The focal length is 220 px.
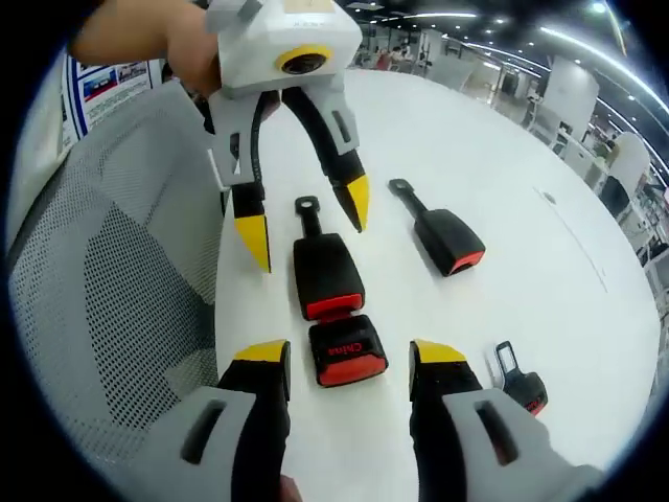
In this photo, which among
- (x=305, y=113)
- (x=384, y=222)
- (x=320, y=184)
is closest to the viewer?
(x=305, y=113)

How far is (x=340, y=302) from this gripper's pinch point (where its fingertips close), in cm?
5.5

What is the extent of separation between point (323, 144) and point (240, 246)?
155 millimetres

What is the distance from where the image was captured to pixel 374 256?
9.37 inches

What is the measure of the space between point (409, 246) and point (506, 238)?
0.573 ft

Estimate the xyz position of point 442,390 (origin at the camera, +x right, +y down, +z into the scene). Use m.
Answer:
(0.036, 0.049, 0.062)

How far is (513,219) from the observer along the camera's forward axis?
0.307 m

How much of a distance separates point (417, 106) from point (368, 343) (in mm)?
832

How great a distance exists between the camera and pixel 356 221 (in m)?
0.186

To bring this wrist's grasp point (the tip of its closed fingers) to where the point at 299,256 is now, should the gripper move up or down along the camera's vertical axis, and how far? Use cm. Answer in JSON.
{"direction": "up", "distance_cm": 5.7}

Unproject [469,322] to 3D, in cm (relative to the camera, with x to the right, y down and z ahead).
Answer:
(12.7, 7.0, 18.7)

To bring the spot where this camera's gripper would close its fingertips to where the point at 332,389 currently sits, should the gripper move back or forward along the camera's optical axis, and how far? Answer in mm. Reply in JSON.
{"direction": "forward", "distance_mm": 23}

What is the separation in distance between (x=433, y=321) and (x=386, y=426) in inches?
4.11

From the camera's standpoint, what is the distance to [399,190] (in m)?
0.311

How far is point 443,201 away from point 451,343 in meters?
0.226

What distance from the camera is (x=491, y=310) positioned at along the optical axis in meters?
0.195

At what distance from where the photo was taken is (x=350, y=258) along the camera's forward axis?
0.661 ft

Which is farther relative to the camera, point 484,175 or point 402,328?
point 484,175

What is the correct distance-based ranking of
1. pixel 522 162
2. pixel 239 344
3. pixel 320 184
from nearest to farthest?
pixel 239 344, pixel 320 184, pixel 522 162

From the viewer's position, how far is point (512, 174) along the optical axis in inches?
16.75

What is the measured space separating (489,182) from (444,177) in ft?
0.411

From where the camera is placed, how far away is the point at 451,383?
2.56 inches

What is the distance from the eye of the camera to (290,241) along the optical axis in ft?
0.815

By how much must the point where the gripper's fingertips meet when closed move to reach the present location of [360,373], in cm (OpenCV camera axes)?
(0.9, 2.6, 1.7)

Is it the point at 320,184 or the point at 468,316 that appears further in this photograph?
the point at 320,184

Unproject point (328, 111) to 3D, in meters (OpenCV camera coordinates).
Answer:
(-0.009, -0.098, 0.133)

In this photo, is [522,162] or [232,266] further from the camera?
[522,162]
